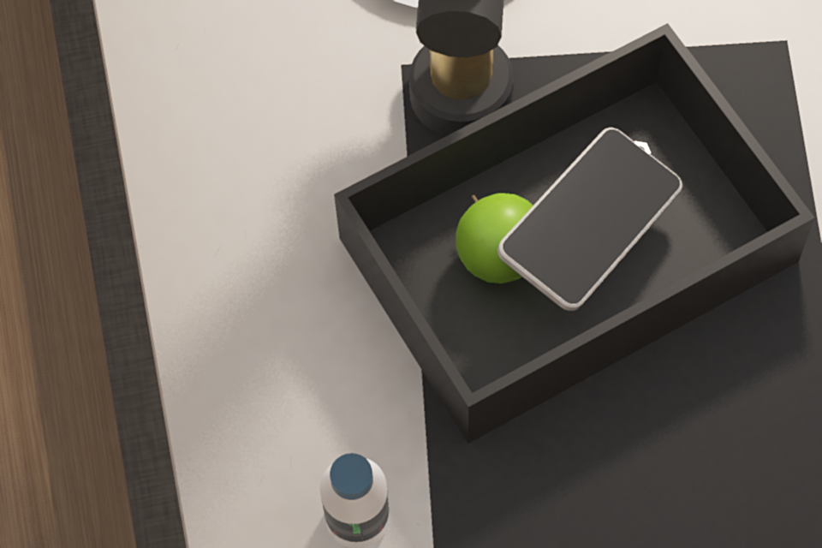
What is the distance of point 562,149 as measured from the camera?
1560 millimetres

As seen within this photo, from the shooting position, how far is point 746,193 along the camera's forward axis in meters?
1.526

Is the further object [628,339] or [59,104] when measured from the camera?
[59,104]

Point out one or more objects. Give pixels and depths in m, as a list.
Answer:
- bottle [354,501]: 1.353 m

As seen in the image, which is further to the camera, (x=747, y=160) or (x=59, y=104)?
(x=59, y=104)

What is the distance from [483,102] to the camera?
1543 millimetres

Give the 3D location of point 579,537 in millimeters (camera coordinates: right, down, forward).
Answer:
(123, 193, 1422)

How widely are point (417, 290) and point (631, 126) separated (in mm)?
226

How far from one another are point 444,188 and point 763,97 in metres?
0.274

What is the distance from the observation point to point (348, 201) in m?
1.462

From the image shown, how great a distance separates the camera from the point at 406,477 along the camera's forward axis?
1446 millimetres

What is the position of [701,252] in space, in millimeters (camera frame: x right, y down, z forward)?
(227, -17, 1517)

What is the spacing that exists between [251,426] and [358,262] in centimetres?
15.4

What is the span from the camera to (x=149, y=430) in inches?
87.08

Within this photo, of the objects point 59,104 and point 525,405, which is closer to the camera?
point 525,405

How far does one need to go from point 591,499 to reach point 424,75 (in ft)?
1.209

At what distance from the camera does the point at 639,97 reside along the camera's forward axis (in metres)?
1.579

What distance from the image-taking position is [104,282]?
2.294 metres
